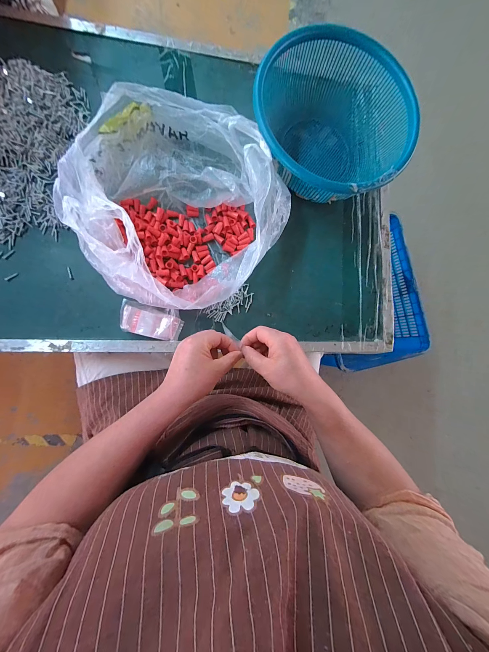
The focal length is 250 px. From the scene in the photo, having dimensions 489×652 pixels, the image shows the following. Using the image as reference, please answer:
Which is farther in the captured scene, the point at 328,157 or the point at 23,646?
the point at 328,157

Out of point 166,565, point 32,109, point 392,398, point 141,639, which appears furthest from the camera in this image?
point 392,398

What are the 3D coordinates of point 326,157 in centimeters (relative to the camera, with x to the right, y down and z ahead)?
(17.2, -35.5, 52.1)

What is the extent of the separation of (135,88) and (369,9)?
6.789 ft

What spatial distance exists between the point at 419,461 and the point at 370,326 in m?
1.345

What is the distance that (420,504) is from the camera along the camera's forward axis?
286mm

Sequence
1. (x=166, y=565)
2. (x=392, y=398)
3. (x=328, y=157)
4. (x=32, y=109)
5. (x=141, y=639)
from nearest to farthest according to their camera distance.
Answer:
(x=141, y=639)
(x=166, y=565)
(x=32, y=109)
(x=328, y=157)
(x=392, y=398)

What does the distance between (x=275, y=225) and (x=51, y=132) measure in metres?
0.419

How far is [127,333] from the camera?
0.428 meters

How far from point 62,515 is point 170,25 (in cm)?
212.0

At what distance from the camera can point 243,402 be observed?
39.2cm

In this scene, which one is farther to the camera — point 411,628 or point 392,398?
point 392,398

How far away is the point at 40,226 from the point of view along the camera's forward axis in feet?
1.390

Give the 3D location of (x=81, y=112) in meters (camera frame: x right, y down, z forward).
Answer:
(-0.295, -0.387, 0.449)

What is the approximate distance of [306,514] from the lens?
0.633 feet

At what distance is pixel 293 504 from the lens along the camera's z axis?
0.641 feet

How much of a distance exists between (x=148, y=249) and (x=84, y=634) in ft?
1.409

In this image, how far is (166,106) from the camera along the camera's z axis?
1.306ft

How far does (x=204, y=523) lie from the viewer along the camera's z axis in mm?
188

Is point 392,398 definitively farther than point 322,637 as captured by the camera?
Yes

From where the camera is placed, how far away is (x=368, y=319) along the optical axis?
20.15 inches

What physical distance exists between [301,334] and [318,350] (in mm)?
46

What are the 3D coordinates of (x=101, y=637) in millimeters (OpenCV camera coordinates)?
(-80, 175, 139)
